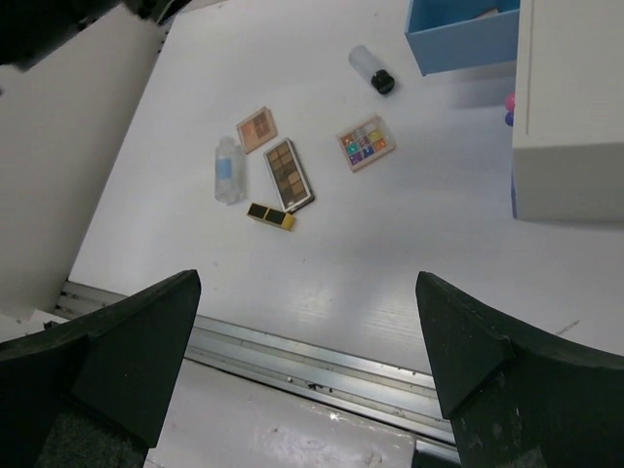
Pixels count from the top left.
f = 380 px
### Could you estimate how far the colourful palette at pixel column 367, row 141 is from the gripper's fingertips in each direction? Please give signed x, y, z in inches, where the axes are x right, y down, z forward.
(2.9, -5.9, 16.4)

